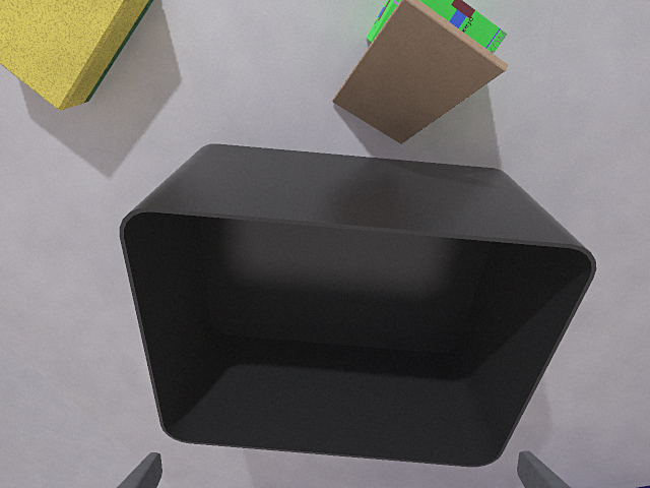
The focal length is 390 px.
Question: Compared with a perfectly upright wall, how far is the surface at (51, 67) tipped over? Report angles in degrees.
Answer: 90

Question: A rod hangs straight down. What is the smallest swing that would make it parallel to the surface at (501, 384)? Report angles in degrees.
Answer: 0

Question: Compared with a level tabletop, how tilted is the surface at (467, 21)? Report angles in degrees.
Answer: 0

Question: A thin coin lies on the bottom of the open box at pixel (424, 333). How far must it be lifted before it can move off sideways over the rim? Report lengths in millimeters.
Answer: 119

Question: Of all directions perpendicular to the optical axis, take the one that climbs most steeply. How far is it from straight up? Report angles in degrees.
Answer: 60

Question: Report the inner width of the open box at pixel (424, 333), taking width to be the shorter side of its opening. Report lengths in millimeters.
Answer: 199

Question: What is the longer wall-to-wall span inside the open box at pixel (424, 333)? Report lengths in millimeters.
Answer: 256

